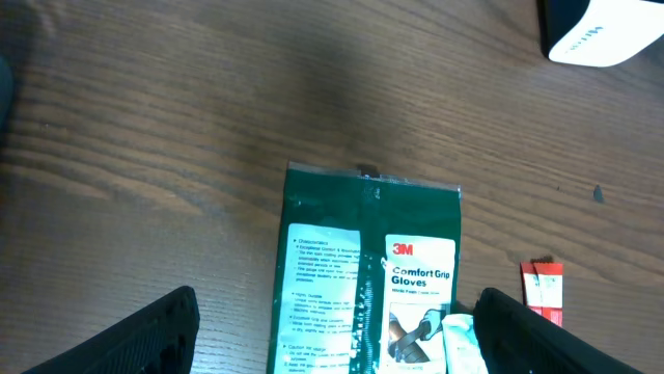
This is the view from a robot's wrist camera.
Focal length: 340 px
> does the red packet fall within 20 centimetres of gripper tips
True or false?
false
